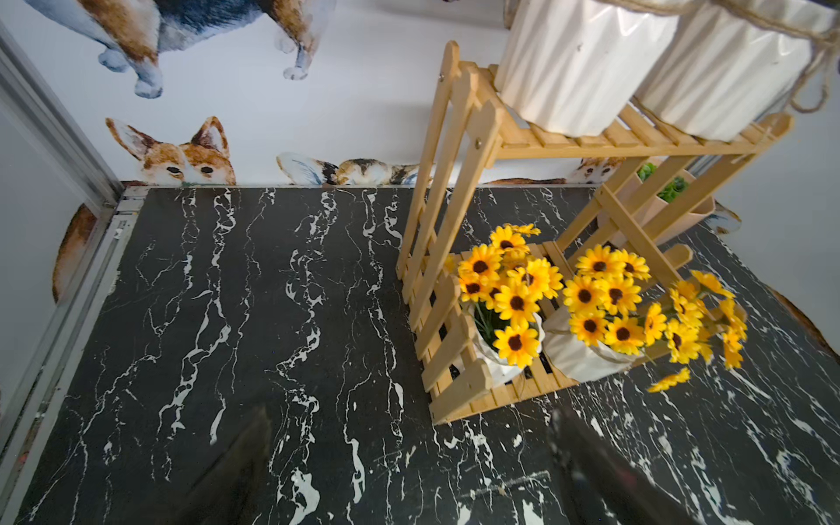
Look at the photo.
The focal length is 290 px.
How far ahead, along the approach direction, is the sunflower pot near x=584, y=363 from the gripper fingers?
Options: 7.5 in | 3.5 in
7.5 in
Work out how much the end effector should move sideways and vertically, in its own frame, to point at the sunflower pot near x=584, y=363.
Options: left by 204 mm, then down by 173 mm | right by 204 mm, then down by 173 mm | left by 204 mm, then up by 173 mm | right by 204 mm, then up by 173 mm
right by 204 mm, then down by 173 mm
